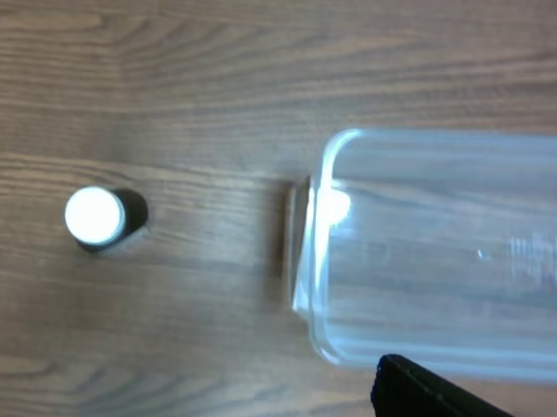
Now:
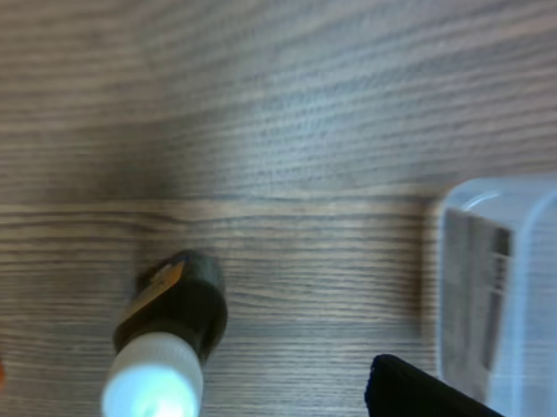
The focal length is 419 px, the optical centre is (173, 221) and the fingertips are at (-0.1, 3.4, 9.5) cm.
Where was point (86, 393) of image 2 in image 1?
[41, 299]
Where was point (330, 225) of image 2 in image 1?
[227, 193]
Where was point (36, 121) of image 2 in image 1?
[46, 102]
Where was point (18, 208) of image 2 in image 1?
[21, 156]
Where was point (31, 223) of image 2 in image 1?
[27, 168]
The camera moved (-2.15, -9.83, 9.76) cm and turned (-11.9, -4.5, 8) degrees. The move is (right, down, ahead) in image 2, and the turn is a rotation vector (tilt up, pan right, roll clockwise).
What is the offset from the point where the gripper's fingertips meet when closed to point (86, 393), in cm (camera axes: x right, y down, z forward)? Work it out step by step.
Same point in image 1: (41, 299)
Lens distortion: small
Corrected for the turn = (41, 299) rotated by (11.9, 4.5, -8) degrees = (84, 225)
Disparity in y = 225 − 393 = -168 px
Pixels from centre = 225 − 221 = 4 px
Depth = (focal length × move down − pixels from centre × move ahead) / disparity = (419 × (-9.83) − 4 × 9.76) / (-168) = (-4118.77 − 39.04) / (-168) = -4157.81 / (-168) = 24.7 cm
Right of the camera = (x − centre x) × depth / focal length = (86 − 173) × 24.7 / 419 = -5.1 cm
Down from the camera = (y − centre y) × depth / focal length = (393 − 221) × 24.7 / 419 = 10.1 cm
Offset = (right, down, depth) − fingertips = (-5.1, 10.1, 24.7) − (-0.1, 3.4, 9.5) = (-5.0, 6.7, 15.2) cm
Between the fingers? no
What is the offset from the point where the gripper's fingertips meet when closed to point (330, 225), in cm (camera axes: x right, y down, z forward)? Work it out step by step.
Same point in image 1: (227, 193)
Lens distortion: small
Corrected for the turn = (227, 193) rotated by (11.9, 4.5, -8) degrees = (253, 92)
Disparity in y = 92 − 225 = -133 px
Pixels from centre = 92 − 221 = -129 px
Depth = (focal length × move down − pixels from centre × move ahead) / disparity = (419 × (-9.83) − (-129) × 9.76) / (-133) = (-4118.77 − (-1259.04)) / (-133) = -2859.73 / (-133) = 21.5 cm
Right of the camera = (x − centre x) × depth / focal length = (330 − 173) × 21.5 / 419 = 8.1 cm
Down from the camera = (y − centre y) × depth / focal length = (225 − 221) × 21.5 / 419 = 0.2 cm
Offset = (right, down, depth) − fingertips = (8.1, 0.2, 21.5) − (-0.1, 3.4, 9.5) = (8.2, -3.2, 12.0) cm
Between the fingers? no
